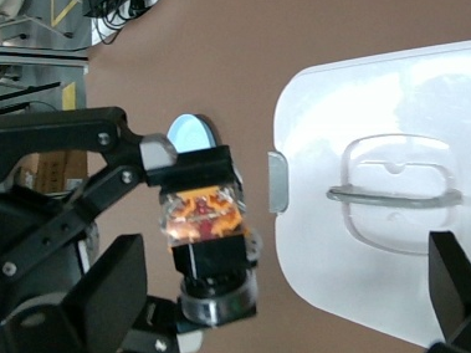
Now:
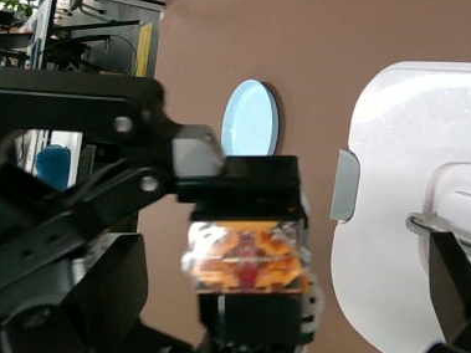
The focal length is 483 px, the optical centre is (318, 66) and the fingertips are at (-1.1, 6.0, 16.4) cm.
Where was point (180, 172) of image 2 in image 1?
[148, 165]
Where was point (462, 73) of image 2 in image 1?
[354, 67]
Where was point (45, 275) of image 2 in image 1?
[60, 256]
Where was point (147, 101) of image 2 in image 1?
[117, 121]
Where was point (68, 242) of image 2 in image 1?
[75, 228]
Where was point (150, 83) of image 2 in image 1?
[115, 110]
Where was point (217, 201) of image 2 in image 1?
[176, 181]
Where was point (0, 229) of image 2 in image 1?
[21, 229]
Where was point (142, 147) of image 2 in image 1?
[118, 153]
